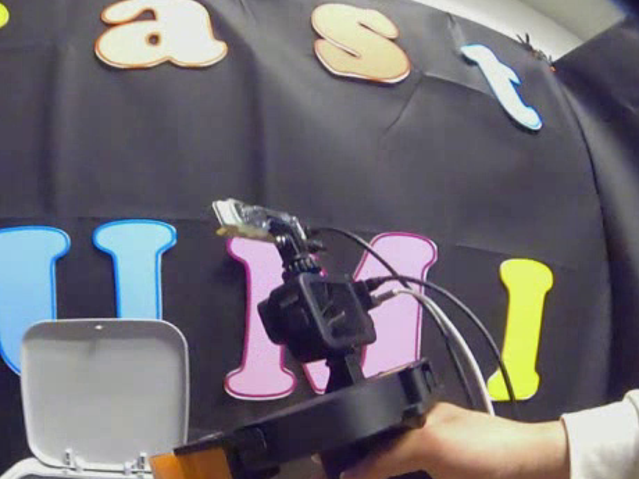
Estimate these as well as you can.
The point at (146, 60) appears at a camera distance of 28.6 inches.
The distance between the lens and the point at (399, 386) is 7.9 inches.
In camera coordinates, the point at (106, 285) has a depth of 25.3 inches.
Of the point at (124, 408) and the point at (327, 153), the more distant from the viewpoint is the point at (327, 153).
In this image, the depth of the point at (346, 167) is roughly 31.0 inches.
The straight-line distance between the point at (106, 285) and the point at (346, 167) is 18.6 inches.
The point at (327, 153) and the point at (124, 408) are 22.6 inches apart.
